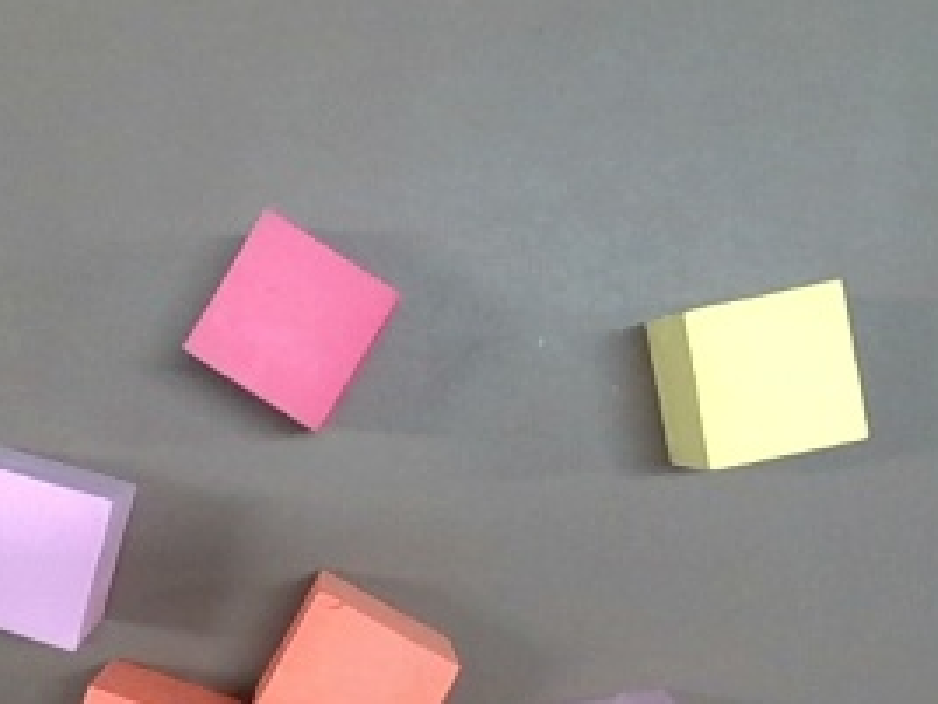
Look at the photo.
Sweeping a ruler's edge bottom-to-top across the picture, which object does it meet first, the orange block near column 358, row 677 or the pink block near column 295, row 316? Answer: The orange block.
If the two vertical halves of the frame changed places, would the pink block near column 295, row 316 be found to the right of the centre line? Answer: Yes.
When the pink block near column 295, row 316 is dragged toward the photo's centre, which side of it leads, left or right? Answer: Right.
